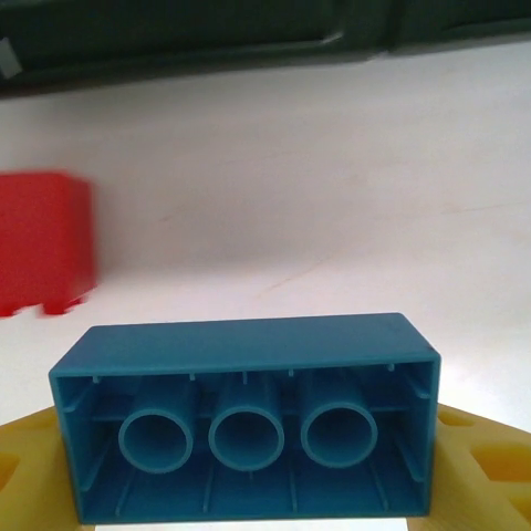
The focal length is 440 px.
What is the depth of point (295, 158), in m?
0.16
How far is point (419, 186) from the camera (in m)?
0.16
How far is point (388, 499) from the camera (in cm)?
7.5
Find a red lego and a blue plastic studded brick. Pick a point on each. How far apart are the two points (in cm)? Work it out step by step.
Red lego: pixel (25, 221), depth: about 12.3 cm
Blue plastic studded brick: pixel (301, 417), depth: about 7.3 cm
Gap in the image plane: about 8.1 cm
Depth gap = 12.3 - 7.3 = 5.0 cm
Total distance = sqrt(gap in the image plane^2 + depth gap^2) = sqrt(8.1^2 + 5.0^2) = 9.5 cm
